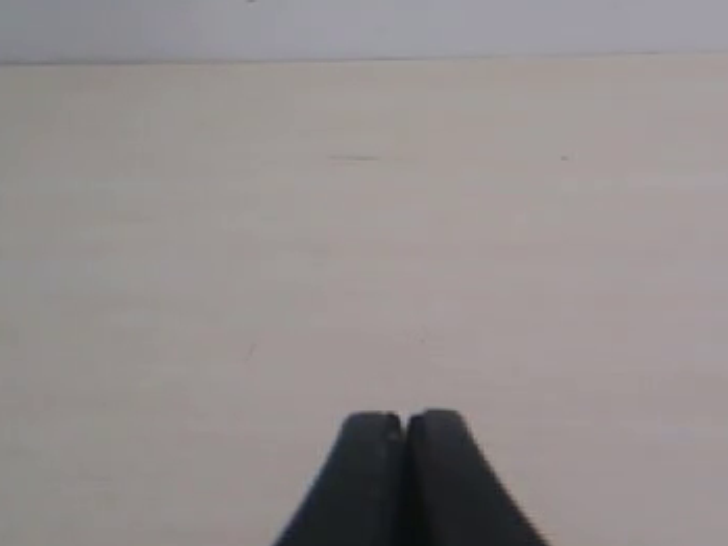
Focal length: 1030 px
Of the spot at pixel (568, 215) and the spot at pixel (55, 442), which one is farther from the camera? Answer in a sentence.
Of the spot at pixel (55, 442) and the spot at pixel (568, 215), the one farther from the camera is the spot at pixel (568, 215).

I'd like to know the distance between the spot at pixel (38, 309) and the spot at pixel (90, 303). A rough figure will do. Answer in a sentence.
The segment joining the spot at pixel (38, 309) and the spot at pixel (90, 303) has a length of 2 cm.

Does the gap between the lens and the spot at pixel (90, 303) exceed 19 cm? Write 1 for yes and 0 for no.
1

